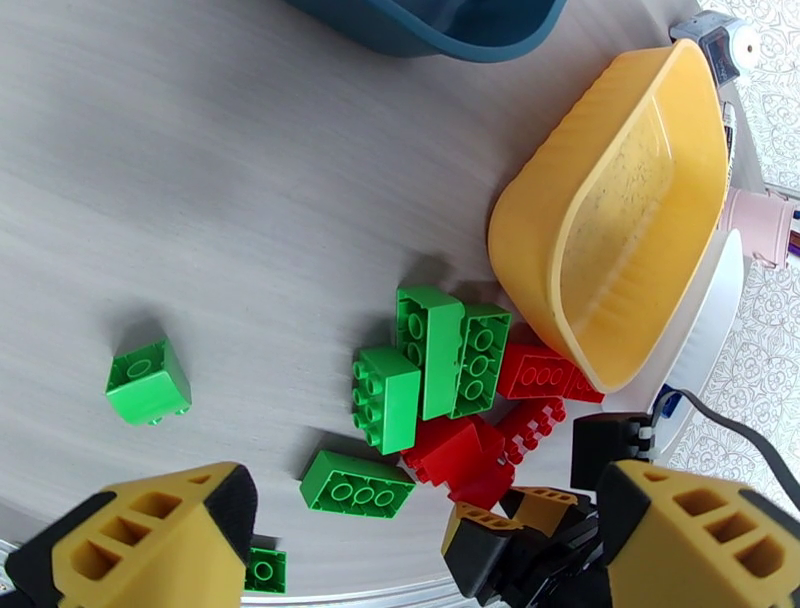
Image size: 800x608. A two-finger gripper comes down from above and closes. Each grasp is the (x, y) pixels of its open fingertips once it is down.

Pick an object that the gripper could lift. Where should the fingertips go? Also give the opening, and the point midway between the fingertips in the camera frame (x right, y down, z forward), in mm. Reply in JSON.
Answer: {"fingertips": [[105, 404], [201, 361]], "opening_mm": 56, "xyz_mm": [-117, 40, 157]}

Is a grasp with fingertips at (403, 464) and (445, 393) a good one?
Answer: No

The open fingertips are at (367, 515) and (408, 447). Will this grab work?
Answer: No

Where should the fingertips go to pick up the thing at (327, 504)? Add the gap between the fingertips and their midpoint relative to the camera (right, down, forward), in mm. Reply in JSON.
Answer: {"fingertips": [[322, 432], [354, 516]], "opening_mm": 81, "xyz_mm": [-44, 110, 231]}

